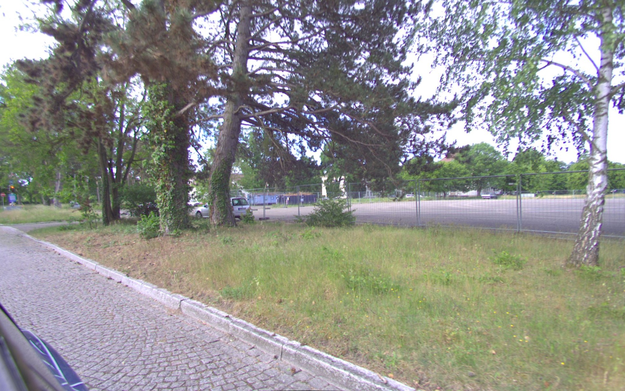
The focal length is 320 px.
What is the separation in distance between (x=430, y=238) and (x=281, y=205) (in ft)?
119

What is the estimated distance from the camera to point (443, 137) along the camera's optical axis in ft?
31.5

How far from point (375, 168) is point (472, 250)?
5.16 m

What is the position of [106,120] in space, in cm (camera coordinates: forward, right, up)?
(1225, -758, 273)

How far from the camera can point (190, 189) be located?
1016 centimetres

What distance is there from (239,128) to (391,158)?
601cm

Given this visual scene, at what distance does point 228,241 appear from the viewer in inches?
335

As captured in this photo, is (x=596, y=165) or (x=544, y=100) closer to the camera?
(x=596, y=165)

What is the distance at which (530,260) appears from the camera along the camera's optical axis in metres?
5.85

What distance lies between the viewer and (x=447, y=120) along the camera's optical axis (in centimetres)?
990

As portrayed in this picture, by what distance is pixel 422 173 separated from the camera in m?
11.8

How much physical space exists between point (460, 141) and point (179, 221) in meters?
8.57

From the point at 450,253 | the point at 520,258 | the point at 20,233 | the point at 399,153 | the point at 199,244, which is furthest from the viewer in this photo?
the point at 20,233

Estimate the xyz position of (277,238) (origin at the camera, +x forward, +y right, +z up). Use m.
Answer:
(8.75, -0.82, -1.15)

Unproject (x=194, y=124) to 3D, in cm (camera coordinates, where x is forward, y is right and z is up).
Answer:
(1015, -355, 211)

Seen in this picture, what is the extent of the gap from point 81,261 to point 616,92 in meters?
11.2

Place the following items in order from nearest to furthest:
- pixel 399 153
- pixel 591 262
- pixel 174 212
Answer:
pixel 591 262
pixel 174 212
pixel 399 153

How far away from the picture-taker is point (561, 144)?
7144mm

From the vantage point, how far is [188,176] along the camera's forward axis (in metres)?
10.2

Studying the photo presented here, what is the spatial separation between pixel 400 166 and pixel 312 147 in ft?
30.9

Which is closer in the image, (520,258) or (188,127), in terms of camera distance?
(520,258)

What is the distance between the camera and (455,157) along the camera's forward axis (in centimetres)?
962

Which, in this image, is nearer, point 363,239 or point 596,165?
point 596,165
